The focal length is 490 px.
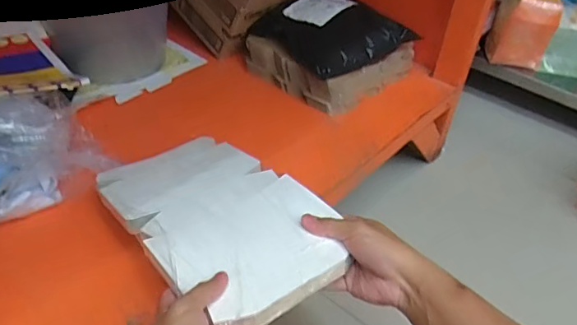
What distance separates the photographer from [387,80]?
2.950 feet

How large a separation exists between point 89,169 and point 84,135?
8.3 cm

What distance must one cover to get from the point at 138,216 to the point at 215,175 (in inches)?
4.05

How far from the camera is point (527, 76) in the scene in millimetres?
1117

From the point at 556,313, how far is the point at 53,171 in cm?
86.3

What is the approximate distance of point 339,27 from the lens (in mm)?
835

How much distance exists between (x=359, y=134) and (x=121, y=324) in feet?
1.465

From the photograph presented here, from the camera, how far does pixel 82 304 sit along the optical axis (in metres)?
0.532

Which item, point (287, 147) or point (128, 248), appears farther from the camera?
point (287, 147)

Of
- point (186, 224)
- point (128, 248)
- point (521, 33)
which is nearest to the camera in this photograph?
point (186, 224)

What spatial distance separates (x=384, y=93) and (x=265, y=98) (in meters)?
0.212

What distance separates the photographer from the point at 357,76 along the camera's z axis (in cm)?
83.3

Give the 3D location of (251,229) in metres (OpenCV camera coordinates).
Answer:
(-0.038, 0.069, 0.505)

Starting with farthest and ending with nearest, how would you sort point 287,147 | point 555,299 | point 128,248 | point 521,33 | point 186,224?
point 521,33 → point 555,299 → point 287,147 → point 128,248 → point 186,224

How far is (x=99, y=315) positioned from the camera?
0.520 metres

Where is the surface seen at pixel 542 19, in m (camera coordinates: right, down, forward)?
(0.552, -0.311, 1.042)

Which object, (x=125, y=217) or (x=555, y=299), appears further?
(x=555, y=299)

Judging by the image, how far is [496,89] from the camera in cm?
120.5

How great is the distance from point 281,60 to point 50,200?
0.445 metres

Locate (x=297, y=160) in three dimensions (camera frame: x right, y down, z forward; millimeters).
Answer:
(15, -4, 740)

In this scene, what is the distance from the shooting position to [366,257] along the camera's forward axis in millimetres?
467

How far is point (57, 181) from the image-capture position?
2.159 ft

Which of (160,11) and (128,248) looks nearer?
(128,248)
